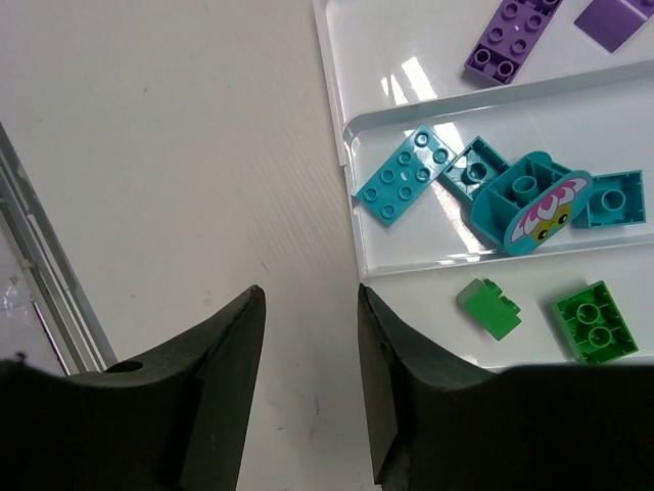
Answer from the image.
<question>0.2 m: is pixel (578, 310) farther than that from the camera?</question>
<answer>yes</answer>
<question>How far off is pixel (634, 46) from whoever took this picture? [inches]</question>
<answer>9.9 in</answer>
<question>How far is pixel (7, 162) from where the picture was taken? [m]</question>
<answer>0.350 m</answer>
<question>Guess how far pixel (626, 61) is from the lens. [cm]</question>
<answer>23.7 cm</answer>
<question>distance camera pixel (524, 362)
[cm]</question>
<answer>27.4 cm</answer>
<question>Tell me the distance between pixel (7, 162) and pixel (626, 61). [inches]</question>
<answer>18.8 in</answer>
